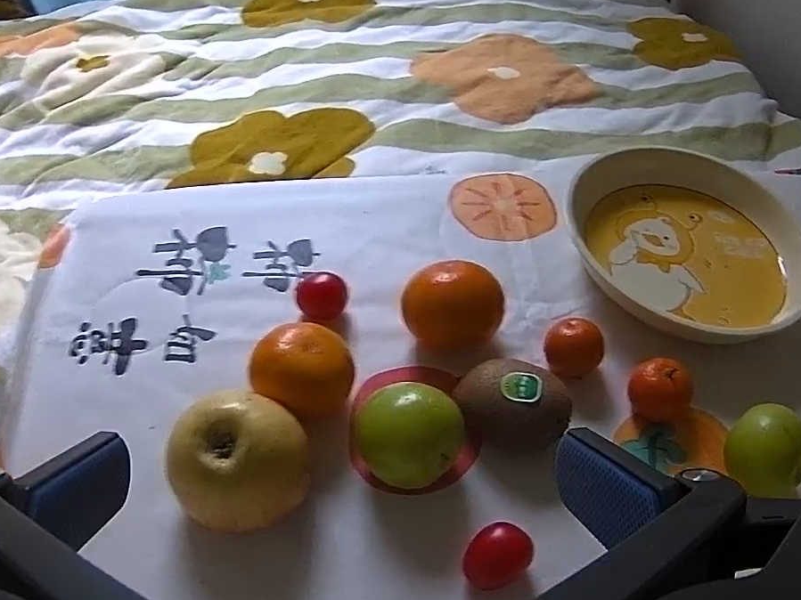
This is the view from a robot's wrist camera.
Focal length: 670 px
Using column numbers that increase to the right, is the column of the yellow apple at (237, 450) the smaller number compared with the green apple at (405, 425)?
yes

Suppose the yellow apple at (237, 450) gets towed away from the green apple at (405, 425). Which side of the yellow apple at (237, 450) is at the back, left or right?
right

